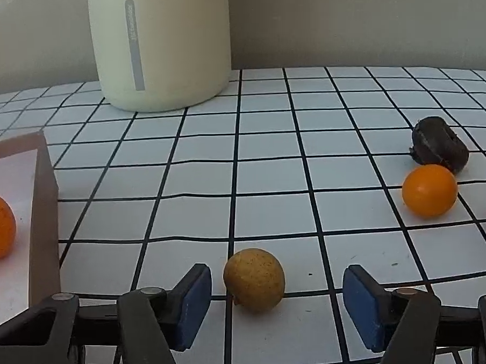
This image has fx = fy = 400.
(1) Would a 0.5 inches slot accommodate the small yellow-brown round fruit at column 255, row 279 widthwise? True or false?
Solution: false
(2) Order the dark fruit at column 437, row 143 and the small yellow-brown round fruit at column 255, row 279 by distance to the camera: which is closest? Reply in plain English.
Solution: The dark fruit at column 437, row 143 and the small yellow-brown round fruit at column 255, row 279 differ in depth, and the closer of them is the small yellow-brown round fruit.
